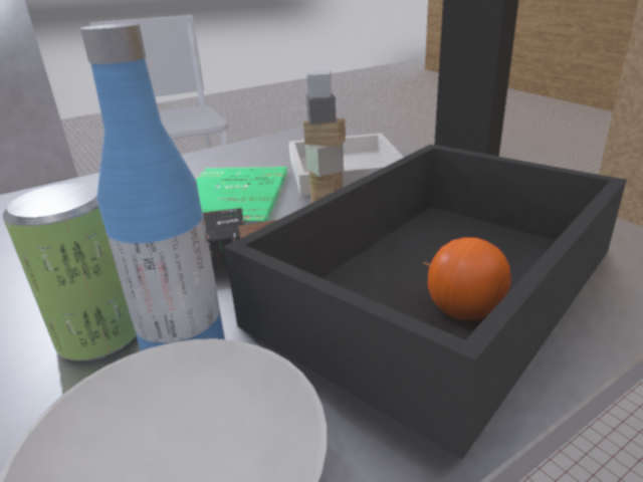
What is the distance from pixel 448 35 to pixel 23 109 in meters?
2.02

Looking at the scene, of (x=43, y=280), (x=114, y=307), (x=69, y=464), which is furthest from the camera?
(x=114, y=307)

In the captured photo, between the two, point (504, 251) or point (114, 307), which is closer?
point (114, 307)

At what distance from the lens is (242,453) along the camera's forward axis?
288 mm

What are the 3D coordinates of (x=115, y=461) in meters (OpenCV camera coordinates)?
(-0.120, 0.128, 0.285)

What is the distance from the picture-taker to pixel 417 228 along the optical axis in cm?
53.3

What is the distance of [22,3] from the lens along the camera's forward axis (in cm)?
212.9

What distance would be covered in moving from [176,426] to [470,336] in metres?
0.19

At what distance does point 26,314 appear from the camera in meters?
0.43

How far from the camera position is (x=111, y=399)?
0.30m

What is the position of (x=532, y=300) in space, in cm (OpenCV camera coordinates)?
(13.1, 3.7, 30.2)

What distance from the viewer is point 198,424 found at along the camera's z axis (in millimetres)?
308

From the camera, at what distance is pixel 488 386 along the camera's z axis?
0.918ft

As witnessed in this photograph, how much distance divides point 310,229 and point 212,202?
0.23 m

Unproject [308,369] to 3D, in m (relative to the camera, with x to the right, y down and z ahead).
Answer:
(-0.009, 0.092, 0.353)

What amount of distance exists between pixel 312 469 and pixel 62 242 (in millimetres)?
217

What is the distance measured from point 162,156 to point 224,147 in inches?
22.77

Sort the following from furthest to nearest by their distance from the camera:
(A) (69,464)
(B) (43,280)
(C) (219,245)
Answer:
(C) (219,245)
(B) (43,280)
(A) (69,464)

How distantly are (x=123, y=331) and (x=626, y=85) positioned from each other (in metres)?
1.76

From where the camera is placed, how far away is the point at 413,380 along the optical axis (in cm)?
28.3

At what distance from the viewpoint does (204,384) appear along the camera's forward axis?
1.049ft

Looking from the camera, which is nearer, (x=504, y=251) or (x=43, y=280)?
(x=43, y=280)
